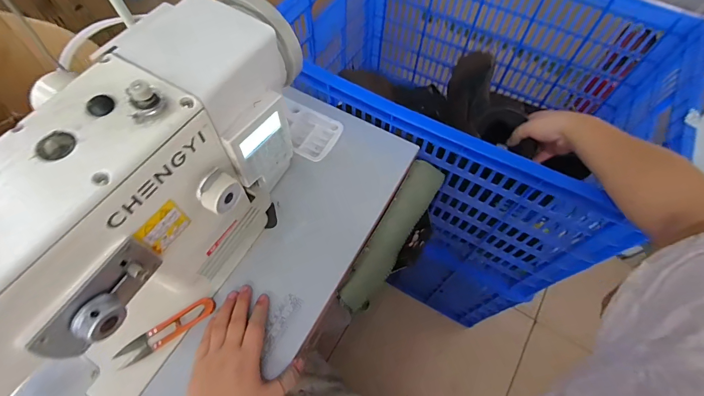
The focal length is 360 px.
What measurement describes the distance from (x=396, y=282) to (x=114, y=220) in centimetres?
98.3

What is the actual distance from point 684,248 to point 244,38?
43.3 cm

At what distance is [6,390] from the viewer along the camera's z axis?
0.273 metres

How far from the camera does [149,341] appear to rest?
0.419 meters

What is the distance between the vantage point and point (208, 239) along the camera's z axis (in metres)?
0.436

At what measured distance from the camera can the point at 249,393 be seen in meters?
0.373

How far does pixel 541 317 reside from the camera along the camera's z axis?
1193 millimetres

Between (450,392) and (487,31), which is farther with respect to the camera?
(450,392)

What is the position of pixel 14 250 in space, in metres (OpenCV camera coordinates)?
(-0.230, 0.036, 0.246)

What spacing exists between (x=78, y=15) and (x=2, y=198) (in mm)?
1628

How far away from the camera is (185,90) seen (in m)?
0.302

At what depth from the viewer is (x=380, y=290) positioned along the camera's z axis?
4.146 ft

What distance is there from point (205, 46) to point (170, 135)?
8.9cm

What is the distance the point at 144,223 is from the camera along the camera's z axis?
12.33 inches

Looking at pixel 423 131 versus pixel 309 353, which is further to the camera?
pixel 309 353

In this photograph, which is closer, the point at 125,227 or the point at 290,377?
the point at 125,227

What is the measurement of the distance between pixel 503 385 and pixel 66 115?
1374mm

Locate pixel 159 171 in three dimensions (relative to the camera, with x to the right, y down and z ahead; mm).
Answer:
(-161, -22, 301)

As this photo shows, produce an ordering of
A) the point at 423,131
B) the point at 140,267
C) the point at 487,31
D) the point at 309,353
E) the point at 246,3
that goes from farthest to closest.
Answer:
the point at 487,31 → the point at 309,353 → the point at 423,131 → the point at 246,3 → the point at 140,267

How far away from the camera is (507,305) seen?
88.3 centimetres

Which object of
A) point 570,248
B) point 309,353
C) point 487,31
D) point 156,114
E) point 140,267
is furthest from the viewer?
point 487,31

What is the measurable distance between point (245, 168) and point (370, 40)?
2.413 ft

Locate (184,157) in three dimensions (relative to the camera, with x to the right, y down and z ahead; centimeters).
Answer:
(-14.8, -3.6, 32.0)
